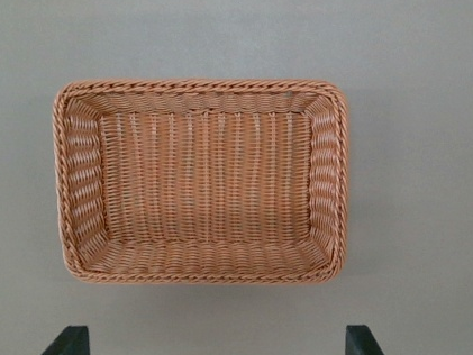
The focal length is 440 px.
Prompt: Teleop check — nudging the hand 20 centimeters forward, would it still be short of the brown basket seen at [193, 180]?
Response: yes

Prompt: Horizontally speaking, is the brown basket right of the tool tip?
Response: no

